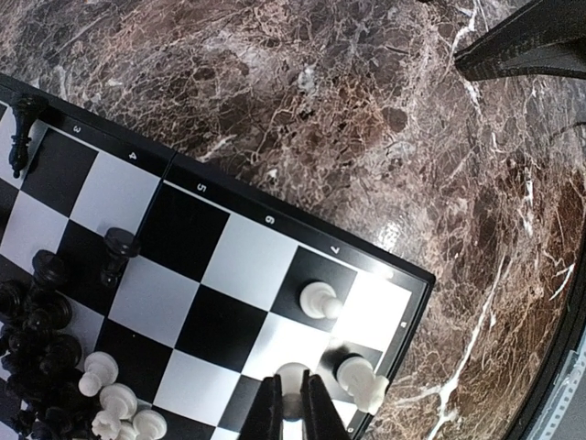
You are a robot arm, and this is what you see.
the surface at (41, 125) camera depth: 4 inches
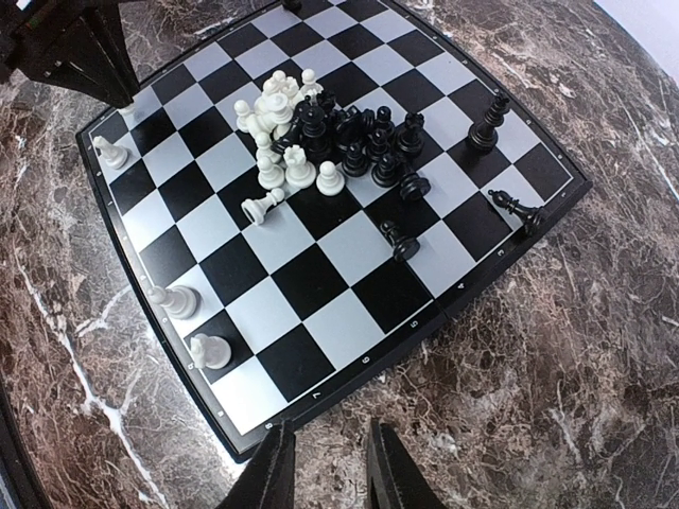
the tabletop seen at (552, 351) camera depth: 7 inches
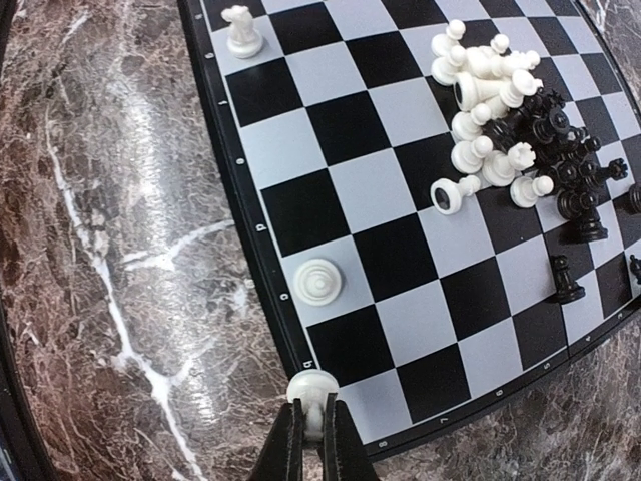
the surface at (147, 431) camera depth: 6 inches
